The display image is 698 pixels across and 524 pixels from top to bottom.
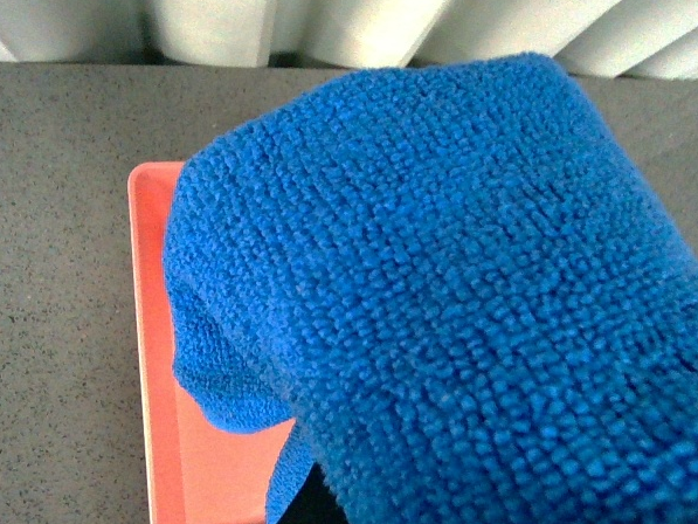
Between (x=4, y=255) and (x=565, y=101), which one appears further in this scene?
(x=4, y=255)

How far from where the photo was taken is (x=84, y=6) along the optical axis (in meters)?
0.346

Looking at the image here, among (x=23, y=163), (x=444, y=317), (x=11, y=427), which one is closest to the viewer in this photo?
(x=444, y=317)

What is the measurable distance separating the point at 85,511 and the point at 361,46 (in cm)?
43.8

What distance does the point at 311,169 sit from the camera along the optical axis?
0.232ft

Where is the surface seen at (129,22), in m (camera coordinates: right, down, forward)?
(-0.179, -0.194, 0.378)

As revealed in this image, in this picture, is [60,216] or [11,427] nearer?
[11,427]

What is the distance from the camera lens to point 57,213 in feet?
1.182

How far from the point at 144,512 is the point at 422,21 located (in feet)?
1.425

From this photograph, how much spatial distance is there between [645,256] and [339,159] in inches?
1.80

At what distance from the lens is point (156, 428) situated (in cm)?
27.7

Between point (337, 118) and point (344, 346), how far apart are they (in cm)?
3.6

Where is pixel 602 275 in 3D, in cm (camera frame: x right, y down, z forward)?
(3.4, 0.2, 6.2)

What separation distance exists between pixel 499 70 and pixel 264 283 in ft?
0.170

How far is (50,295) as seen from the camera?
348 millimetres

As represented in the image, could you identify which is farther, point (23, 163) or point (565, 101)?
point (23, 163)

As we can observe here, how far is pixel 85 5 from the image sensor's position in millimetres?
346

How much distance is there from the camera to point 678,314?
0.060 metres

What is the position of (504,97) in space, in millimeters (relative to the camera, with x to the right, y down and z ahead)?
(25, -26, 75)

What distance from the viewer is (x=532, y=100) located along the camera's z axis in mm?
75

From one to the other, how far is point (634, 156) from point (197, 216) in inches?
23.53

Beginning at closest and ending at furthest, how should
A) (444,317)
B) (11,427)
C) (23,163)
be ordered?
(444,317)
(11,427)
(23,163)

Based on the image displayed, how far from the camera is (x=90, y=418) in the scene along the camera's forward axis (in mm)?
341
